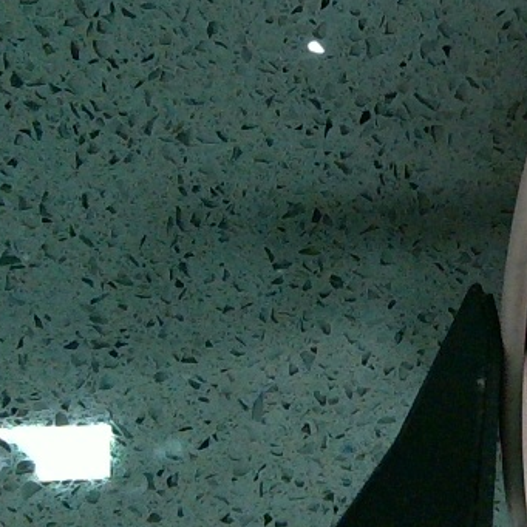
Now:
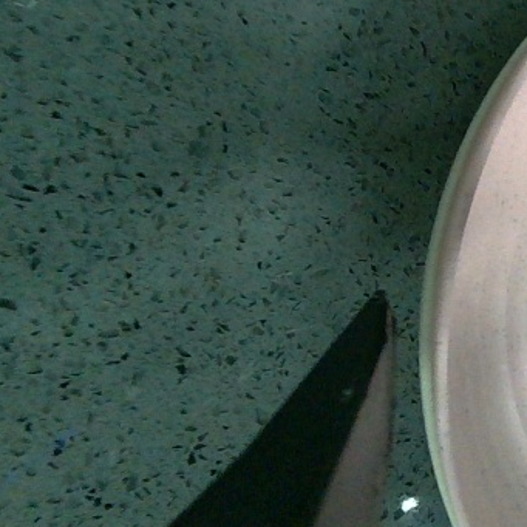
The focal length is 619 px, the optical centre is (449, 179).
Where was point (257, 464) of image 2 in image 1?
on the gripper
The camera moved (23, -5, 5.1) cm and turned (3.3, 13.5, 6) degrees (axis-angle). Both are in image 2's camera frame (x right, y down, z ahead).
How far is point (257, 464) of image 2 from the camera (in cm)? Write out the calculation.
Same point in image 1: it moves with the camera, so can't triangulate
Estimated depth ≈ 6.3 cm
